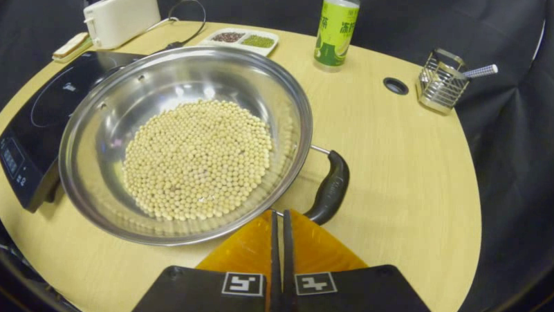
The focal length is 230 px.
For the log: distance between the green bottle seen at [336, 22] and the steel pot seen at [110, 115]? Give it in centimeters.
The green bottle seen at [336, 22] and the steel pot seen at [110, 115] are 38.2 centimeters apart.
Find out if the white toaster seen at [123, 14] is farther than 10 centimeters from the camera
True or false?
True
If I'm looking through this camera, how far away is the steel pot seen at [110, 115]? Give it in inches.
In this image, the depth of the steel pot seen at [110, 115] is roughly 9.2 inches.
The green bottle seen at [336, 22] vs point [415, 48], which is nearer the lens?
The green bottle seen at [336, 22] and point [415, 48] differ in depth, and the closer of them is the green bottle seen at [336, 22].
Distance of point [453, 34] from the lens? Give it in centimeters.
Point [453, 34] lies at roughly 39.4 centimeters from the camera.
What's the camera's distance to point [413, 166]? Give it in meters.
The estimated depth of point [413, 166] from the camera is 0.264 meters.
